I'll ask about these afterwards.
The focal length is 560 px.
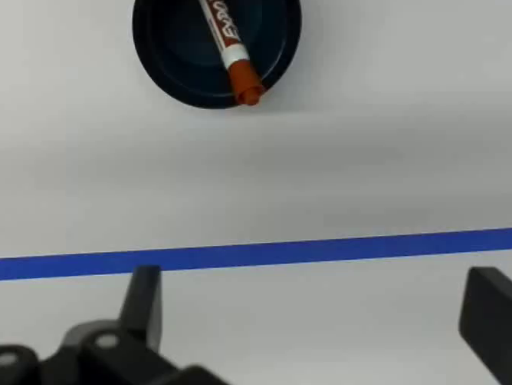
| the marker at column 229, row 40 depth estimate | 365 mm |
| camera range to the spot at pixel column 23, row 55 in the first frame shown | 422 mm |
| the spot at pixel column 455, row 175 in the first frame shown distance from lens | 524 mm |
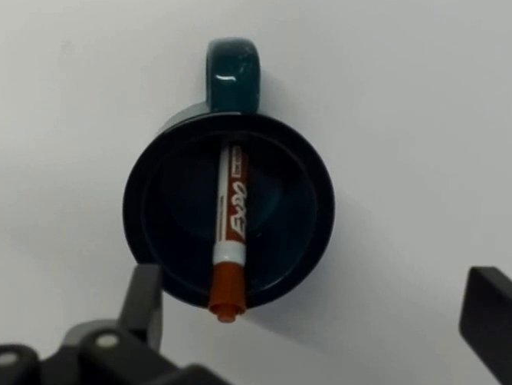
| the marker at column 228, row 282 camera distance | 277 mm |
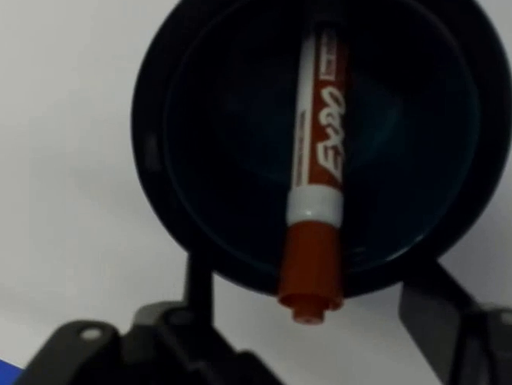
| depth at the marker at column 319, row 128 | 181 mm |
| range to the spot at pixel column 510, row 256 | 267 mm |
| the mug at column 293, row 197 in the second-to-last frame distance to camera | 331 mm |
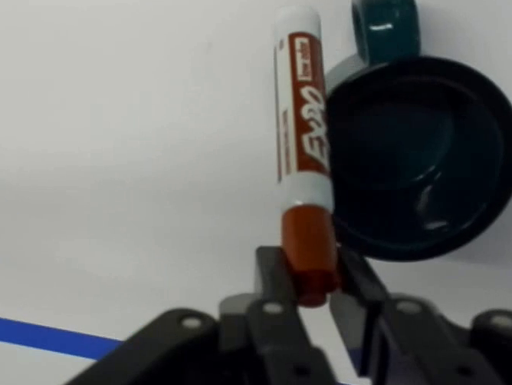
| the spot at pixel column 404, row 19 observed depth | 265 mm |
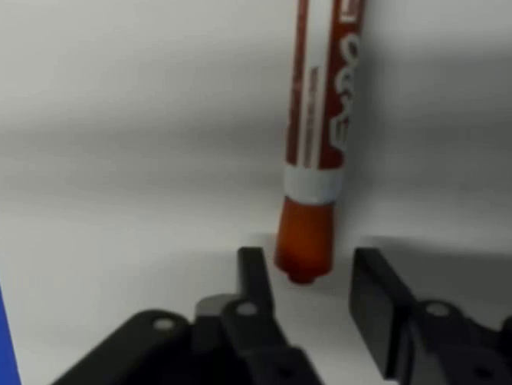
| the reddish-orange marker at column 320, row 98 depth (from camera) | 151 mm |
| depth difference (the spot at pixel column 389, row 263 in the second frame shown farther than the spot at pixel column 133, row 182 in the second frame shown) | 120 mm |
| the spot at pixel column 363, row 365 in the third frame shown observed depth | 292 mm |
